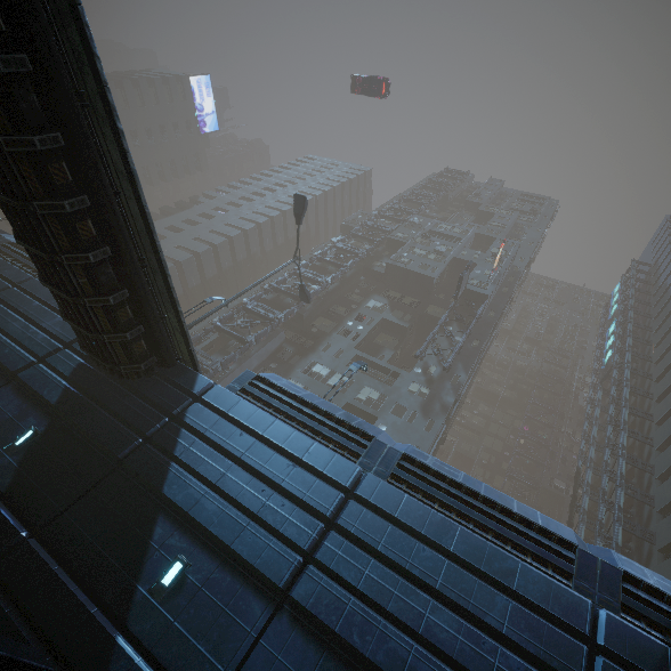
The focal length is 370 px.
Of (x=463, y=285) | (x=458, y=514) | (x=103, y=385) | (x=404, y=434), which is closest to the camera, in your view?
(x=458, y=514)

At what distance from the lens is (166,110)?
7016cm

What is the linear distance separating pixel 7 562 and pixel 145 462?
331 cm

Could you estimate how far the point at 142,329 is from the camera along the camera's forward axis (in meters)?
11.7

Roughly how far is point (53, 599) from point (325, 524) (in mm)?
6069

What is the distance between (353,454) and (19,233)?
439 inches

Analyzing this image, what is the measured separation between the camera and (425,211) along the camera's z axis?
61406 mm

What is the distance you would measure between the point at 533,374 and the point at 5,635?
2937 inches

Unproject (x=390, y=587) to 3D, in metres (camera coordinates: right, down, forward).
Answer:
(1.26, 5.69, 8.07)

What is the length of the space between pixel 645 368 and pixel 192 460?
152 feet

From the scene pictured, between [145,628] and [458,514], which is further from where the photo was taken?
[458,514]

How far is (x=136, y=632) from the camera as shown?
299 inches

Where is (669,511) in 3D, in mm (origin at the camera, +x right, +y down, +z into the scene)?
(23030, 12162, 24231)

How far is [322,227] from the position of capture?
236ft

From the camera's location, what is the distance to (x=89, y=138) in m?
8.64

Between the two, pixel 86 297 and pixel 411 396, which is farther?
pixel 411 396

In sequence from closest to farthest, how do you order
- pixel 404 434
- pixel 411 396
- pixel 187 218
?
1. pixel 404 434
2. pixel 411 396
3. pixel 187 218

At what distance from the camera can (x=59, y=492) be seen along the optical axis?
32.5 feet

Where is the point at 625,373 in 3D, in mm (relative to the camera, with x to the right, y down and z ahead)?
(28843, 3811, 35376)

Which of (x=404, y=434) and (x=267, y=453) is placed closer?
(x=267, y=453)

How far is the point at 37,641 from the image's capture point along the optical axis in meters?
7.38

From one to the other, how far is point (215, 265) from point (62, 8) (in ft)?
153

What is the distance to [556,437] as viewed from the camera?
57.2m
